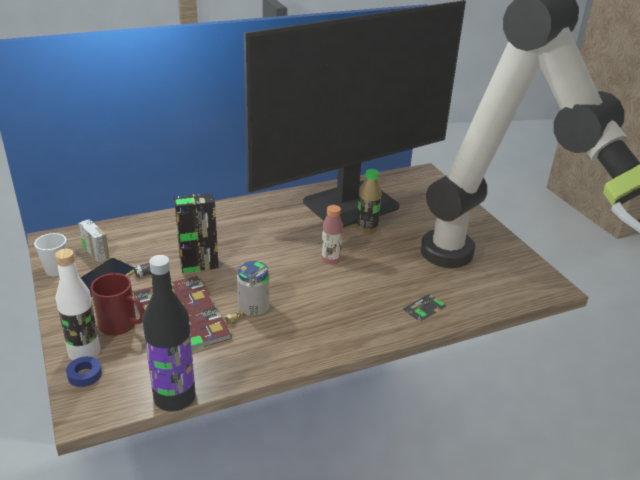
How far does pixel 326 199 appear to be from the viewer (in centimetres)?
183.5

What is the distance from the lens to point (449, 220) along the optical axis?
1.545 metres

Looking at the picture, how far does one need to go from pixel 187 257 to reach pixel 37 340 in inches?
57.18

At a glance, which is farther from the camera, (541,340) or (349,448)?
(541,340)

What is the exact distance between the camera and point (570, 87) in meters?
1.291

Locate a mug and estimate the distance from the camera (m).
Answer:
(116, 307), 1.340 m

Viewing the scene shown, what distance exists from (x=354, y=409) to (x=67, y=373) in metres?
1.379

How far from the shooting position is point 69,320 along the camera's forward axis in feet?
4.113

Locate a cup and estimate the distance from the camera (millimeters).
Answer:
(49, 250), 1480 millimeters

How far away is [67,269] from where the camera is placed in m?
1.210

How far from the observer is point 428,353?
271.0cm

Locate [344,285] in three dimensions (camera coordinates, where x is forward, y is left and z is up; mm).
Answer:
(1541, -55, -102)

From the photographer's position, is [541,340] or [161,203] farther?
[541,340]

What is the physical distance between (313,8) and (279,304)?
2937 mm

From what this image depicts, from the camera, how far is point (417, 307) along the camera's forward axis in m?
1.484

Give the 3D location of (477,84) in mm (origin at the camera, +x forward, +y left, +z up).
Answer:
(4454, -1019, 1007)

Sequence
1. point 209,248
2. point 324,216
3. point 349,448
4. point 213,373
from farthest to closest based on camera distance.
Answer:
point 349,448
point 324,216
point 209,248
point 213,373

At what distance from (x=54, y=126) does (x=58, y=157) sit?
8.4 centimetres

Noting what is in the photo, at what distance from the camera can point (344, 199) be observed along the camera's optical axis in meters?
1.820
